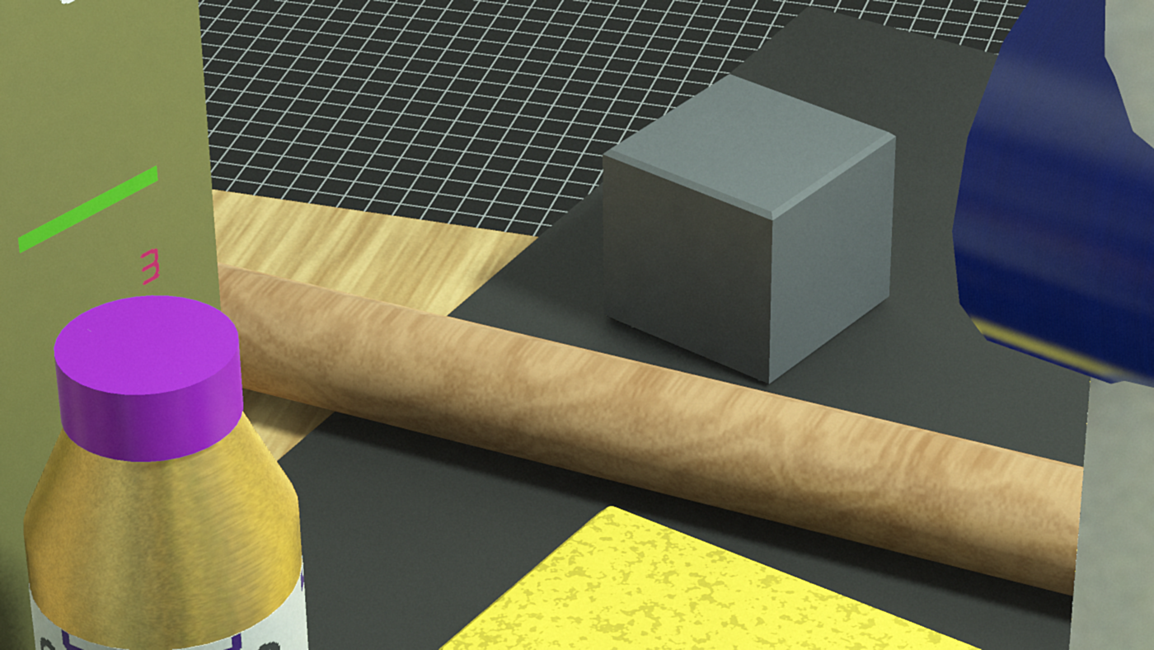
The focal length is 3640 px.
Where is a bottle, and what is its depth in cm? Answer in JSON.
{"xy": [161, 493], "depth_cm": 59.0}
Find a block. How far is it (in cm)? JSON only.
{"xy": [748, 226], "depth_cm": 76.6}
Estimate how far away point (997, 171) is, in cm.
47.1
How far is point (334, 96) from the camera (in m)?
2.72
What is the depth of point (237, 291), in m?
0.77
